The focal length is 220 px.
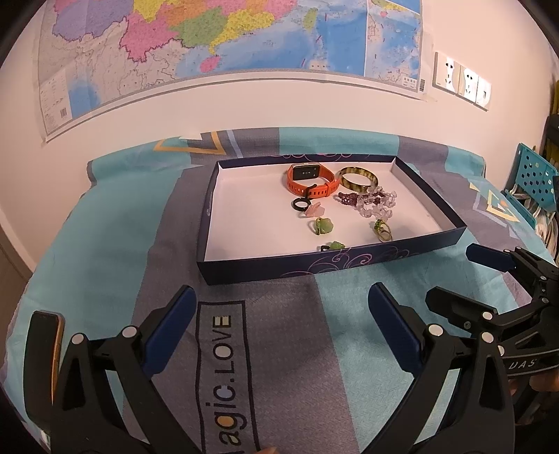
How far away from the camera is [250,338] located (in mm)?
142

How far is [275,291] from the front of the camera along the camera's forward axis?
0.174m

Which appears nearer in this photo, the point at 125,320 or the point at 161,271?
the point at 125,320

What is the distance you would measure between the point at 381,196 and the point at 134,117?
45.9 cm

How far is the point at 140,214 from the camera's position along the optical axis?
0.821 ft

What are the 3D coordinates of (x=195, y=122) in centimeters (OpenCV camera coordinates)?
(-15.8, -19.1, 34.2)

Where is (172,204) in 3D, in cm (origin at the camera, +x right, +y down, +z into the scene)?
(-14.6, -2.8, 26.1)

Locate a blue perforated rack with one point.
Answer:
(535,175)

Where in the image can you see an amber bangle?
[359,180]

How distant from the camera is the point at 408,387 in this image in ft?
0.340

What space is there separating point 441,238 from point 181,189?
1.136ft

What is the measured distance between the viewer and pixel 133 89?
0.272m

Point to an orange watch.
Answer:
(309, 183)

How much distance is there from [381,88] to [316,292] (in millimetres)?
395

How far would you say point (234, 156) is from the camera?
0.378m

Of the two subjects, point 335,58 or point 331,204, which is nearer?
point 331,204

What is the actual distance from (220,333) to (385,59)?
1.599 feet

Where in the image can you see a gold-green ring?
[383,231]

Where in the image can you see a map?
(210, 45)

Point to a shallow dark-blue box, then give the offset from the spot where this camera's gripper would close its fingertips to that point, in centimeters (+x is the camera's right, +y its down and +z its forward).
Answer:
[426,196], offset (21.4, -7.7, 13.0)

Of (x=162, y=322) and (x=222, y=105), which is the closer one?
(x=162, y=322)

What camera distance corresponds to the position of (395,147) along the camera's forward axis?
0.387 metres

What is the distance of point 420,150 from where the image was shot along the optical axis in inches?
15.49
